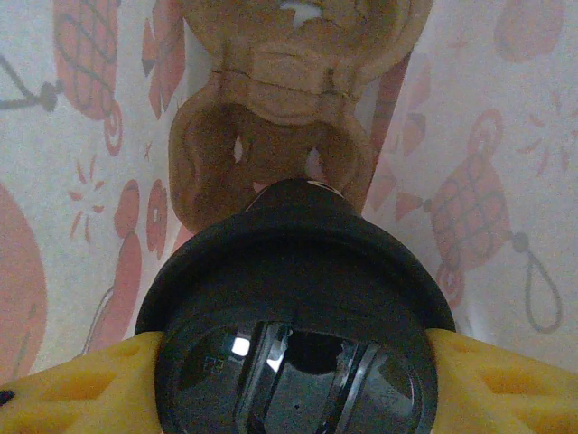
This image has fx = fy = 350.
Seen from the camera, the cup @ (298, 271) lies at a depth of 7.6cm.
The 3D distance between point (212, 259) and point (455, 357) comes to 5.8cm.
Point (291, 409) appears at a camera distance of 7.7cm.
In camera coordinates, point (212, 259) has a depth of 8.1cm.
